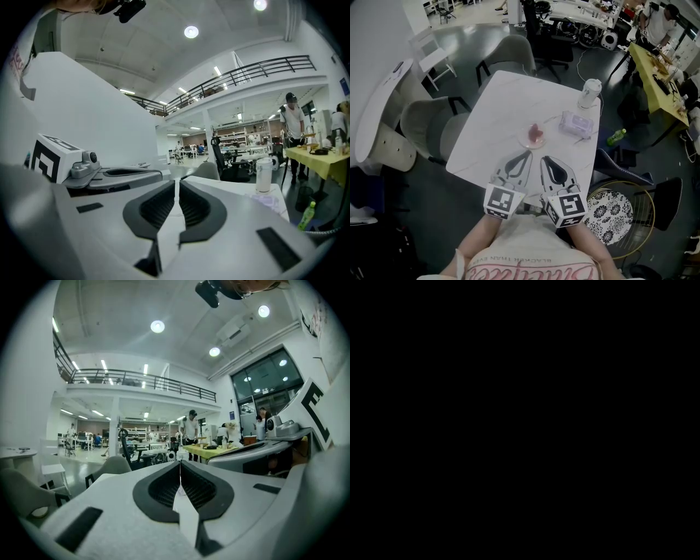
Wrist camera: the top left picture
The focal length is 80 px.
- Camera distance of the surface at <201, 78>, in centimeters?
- 467.4 centimeters
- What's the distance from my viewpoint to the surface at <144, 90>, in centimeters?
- 530.8 centimeters
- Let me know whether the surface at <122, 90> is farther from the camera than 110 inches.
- Yes
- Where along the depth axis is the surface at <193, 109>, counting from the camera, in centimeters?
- 332.4 centimeters
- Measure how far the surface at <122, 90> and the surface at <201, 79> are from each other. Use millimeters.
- 5685 millimeters
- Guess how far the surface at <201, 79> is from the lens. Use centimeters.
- 471.6 centimeters
